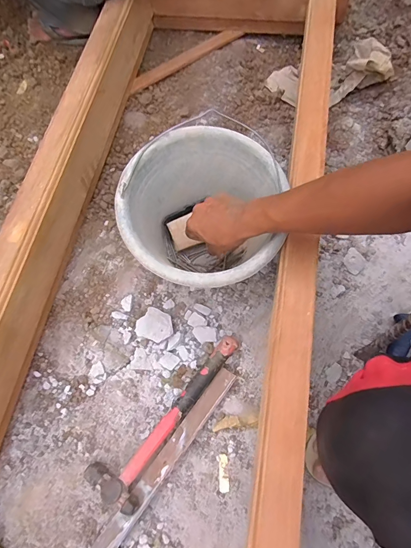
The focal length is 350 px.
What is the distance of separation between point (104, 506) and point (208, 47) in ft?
3.363

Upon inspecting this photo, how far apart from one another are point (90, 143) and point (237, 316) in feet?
1.432

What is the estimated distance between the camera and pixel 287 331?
0.455 metres

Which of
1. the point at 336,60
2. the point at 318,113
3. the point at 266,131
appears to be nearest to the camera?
the point at 318,113

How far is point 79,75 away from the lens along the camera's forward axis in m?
0.697

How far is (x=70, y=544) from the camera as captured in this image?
0.503 m

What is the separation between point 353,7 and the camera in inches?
37.49

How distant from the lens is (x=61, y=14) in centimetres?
86.5

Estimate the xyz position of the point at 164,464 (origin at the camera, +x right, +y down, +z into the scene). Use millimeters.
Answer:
(-62, 297, 527)

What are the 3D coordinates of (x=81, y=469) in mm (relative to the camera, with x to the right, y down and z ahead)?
(-194, 310, 538)

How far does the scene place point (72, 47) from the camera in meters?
0.933

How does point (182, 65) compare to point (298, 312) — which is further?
point (182, 65)

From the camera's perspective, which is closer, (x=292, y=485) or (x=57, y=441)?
(x=292, y=485)

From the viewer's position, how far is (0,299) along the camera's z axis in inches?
20.35

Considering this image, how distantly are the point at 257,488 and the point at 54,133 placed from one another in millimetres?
647

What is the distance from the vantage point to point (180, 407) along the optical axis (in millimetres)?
554

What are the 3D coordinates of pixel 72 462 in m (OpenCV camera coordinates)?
(-0.211, 0.301, 0.543)

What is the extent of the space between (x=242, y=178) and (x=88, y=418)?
48.4cm

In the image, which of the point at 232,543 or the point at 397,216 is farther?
the point at 232,543

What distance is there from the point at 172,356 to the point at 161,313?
3.12 inches

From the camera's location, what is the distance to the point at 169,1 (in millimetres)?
873

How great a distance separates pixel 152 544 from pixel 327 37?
0.931 metres

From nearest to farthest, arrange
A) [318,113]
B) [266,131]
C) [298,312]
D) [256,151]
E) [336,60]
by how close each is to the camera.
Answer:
1. [298,312]
2. [256,151]
3. [318,113]
4. [266,131]
5. [336,60]
